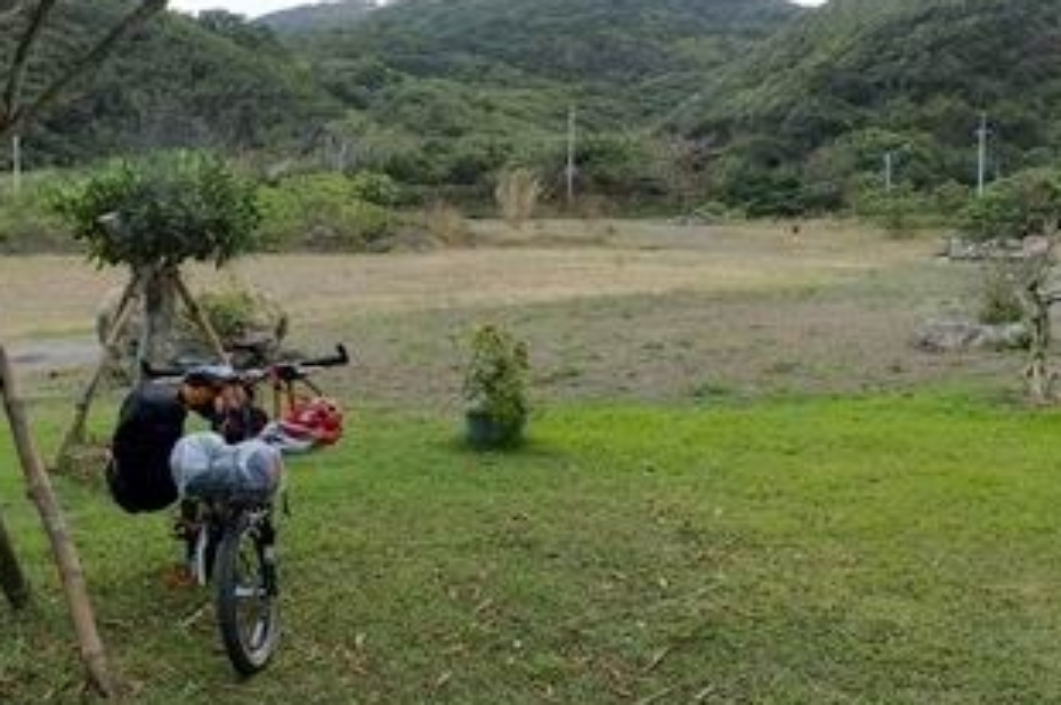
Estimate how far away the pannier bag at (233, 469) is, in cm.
390.8
